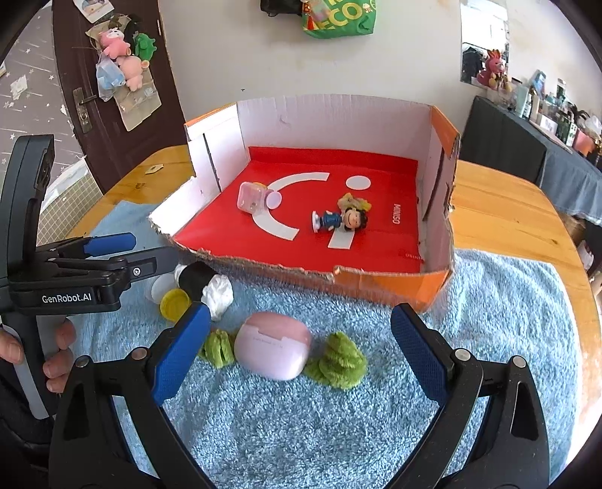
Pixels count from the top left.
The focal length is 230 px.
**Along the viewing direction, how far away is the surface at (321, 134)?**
30.0 centimetres.

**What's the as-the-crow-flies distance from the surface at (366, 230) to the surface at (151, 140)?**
162.6 centimetres.

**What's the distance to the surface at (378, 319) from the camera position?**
15.9 centimetres.

